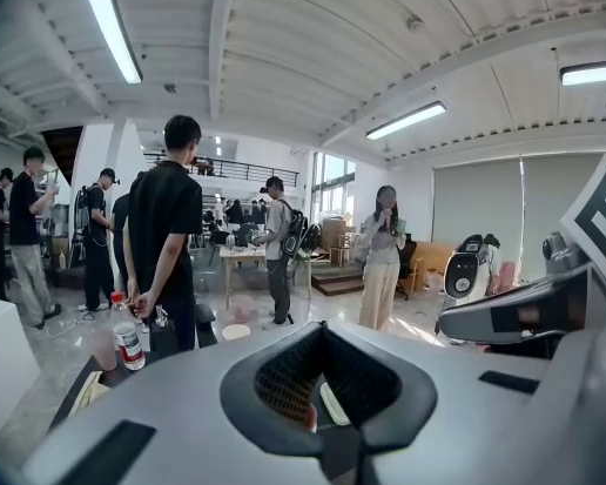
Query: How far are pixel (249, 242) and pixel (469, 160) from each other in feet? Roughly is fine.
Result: ~14 feet
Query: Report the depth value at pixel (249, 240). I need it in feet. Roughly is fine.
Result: ~9 feet
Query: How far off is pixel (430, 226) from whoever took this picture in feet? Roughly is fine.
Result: ~11 feet
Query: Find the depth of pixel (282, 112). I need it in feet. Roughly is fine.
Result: ~8 feet
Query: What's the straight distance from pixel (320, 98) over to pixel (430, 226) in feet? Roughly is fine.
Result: ~11 feet
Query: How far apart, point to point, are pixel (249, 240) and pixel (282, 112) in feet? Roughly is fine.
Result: ~7 feet
